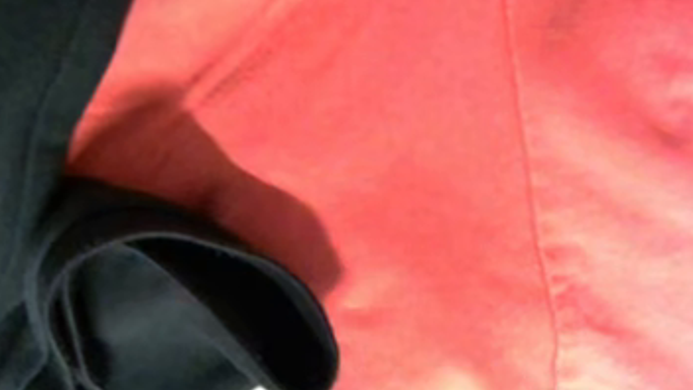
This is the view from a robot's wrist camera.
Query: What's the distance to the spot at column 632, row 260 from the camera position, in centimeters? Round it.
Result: Roughly 18cm from the viewpoint.
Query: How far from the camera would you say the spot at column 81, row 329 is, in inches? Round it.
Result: The depth is 7in.
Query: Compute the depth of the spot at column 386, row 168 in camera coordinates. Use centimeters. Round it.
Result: I'd estimate 17cm.
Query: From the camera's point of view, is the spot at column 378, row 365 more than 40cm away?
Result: nope
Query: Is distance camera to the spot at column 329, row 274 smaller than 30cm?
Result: yep
